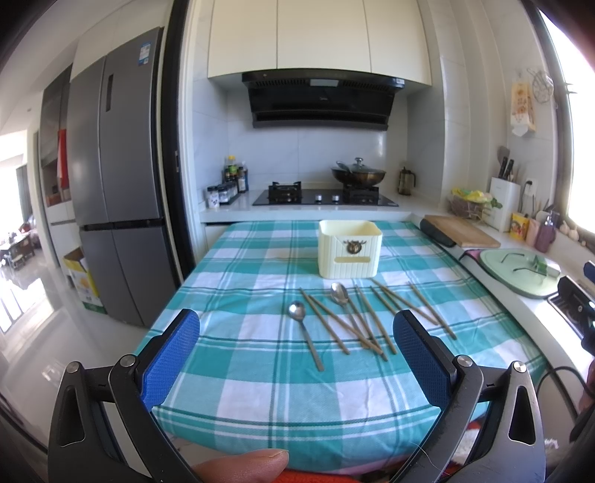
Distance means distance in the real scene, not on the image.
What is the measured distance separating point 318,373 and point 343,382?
0.144 ft

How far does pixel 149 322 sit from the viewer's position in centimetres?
127.2

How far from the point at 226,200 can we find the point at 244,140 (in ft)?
1.813

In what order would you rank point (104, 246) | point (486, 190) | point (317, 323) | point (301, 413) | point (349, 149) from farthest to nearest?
point (349, 149) > point (104, 246) > point (486, 190) > point (317, 323) > point (301, 413)

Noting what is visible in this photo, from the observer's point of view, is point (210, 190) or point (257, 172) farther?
point (257, 172)

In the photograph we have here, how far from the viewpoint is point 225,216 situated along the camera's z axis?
3.436 feet

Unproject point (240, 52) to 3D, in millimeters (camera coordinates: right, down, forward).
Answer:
(-293, -1033, 879)

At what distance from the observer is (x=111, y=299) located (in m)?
1.238

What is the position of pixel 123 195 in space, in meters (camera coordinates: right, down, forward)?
(-0.909, -0.266, 0.943)

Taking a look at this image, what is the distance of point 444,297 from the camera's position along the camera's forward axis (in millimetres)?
498

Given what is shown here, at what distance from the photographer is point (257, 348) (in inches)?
15.34

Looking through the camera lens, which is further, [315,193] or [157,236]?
[315,193]

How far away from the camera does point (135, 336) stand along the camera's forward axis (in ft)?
4.086

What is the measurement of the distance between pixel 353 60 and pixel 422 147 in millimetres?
678

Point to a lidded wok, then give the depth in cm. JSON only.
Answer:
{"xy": [357, 174], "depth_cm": 112.3}

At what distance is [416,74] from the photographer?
89.2 cm

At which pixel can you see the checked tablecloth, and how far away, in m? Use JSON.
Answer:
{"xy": [260, 371], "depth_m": 0.338}

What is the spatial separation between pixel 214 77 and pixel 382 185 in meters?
1.309

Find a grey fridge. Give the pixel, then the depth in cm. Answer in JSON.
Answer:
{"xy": [111, 185], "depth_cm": 92.1}

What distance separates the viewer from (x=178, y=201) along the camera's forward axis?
3.093 ft

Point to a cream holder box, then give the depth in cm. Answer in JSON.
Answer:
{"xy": [349, 248], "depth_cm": 56.8}

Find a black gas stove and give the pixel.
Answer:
[323, 196]

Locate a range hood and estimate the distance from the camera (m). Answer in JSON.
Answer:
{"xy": [319, 100], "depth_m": 1.172}
